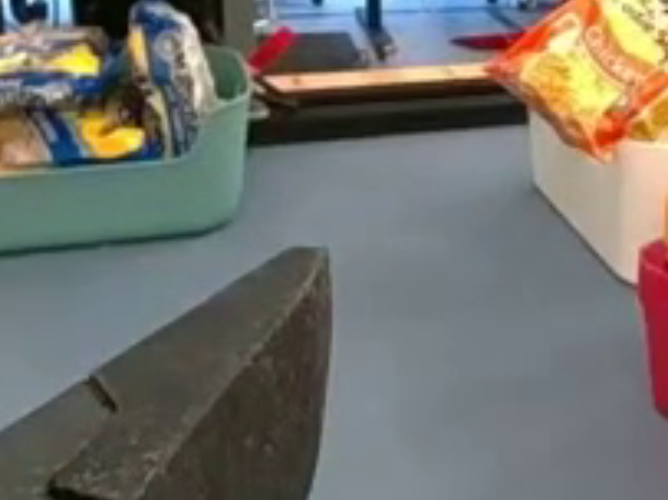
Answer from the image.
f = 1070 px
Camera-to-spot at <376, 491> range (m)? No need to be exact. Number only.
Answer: 0.40
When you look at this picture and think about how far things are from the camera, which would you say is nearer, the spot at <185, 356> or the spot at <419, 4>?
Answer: spot at <185, 356>
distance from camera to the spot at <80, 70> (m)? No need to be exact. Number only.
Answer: 0.60
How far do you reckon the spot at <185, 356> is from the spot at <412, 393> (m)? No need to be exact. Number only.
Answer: 0.37
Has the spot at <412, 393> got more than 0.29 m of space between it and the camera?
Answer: Yes
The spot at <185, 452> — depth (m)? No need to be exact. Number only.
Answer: 0.07
